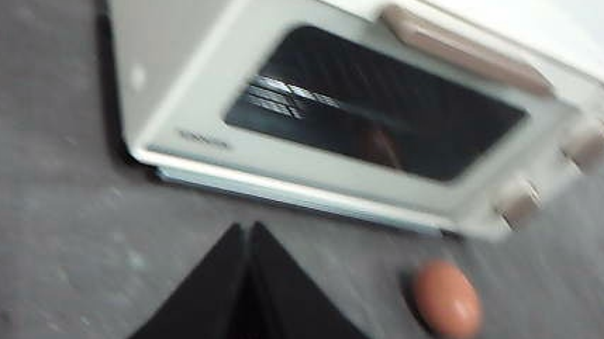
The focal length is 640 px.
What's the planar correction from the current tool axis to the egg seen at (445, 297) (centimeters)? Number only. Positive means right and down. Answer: [14.5, 24.2]
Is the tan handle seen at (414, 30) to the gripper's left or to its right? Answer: right
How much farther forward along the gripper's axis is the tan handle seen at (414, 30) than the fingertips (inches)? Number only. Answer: 9.0
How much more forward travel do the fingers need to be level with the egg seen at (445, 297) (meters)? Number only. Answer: 0.285
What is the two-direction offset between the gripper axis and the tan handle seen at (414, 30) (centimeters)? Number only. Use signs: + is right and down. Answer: [8.8, 2.1]
